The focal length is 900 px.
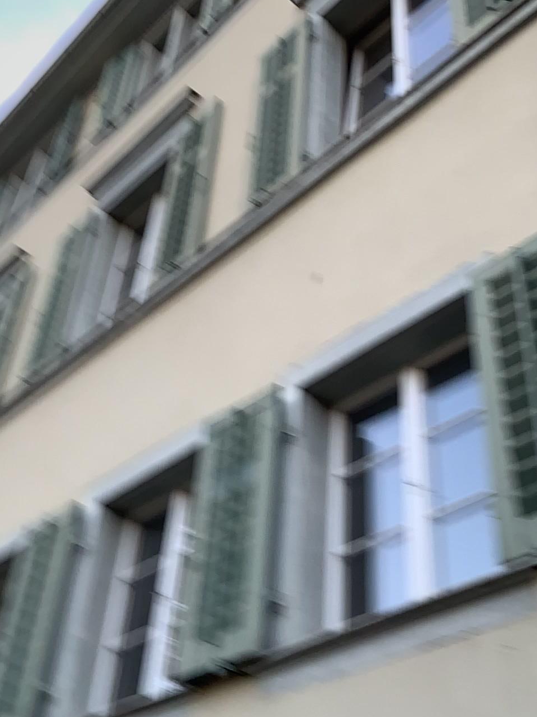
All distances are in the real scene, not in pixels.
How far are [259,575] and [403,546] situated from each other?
56 centimetres

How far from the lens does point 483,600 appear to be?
267 centimetres

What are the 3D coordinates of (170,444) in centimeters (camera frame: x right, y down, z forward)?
(-50, 44, 468)

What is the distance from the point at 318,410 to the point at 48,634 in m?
1.85

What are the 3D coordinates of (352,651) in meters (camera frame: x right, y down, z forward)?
(0.28, 0.97, 2.99)

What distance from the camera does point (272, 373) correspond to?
4283 millimetres

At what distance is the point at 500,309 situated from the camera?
318 centimetres

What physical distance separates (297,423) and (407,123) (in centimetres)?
168

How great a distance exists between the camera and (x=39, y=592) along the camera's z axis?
4765mm

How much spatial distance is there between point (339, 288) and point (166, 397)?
1323mm

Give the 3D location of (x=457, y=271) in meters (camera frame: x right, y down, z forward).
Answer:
(0.76, -0.35, 3.56)

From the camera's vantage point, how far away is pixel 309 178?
484cm

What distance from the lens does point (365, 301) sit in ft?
13.1

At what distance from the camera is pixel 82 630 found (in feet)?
14.9

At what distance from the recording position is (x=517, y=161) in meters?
3.59

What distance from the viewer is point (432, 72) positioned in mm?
4465
